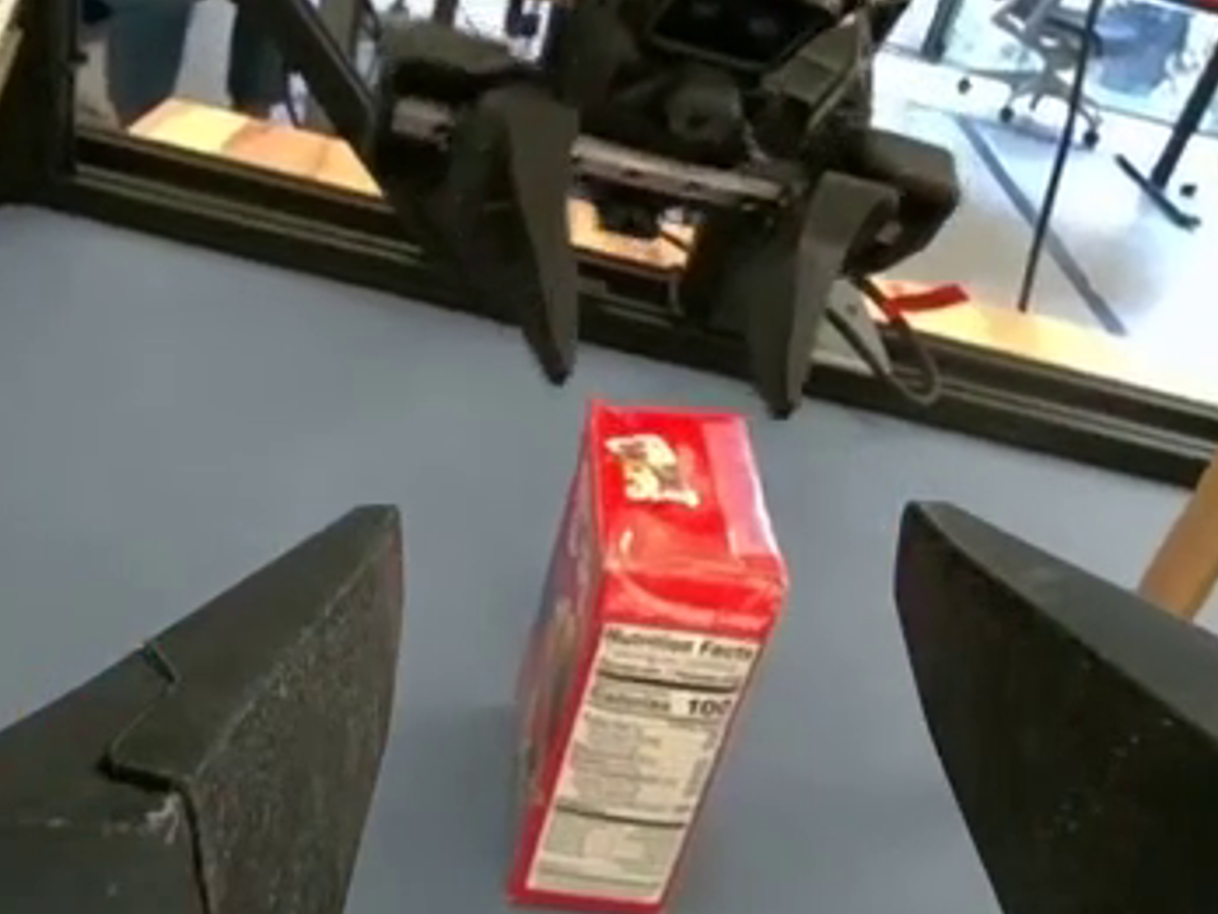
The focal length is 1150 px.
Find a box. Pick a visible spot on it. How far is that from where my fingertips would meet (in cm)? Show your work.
Where the fingertips would meet: pixel (682, 567), depth ≈ 10.9 cm
Box: pixel (666, 576), depth ≈ 24.9 cm
Ahead = object depth − fingertip depth = 24.9 − 10.9 = 14.0 cm
Right of the fingertips ≈ 1.0 cm
Down from the fingertips ≈ 2.6 cm
Total distance = √(ahead² + right² + down²) = √(14.0² + 1.0² + 2.6²) = 14.3 cm
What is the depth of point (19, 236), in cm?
53.9
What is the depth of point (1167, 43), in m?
4.254
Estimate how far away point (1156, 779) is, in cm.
6.8
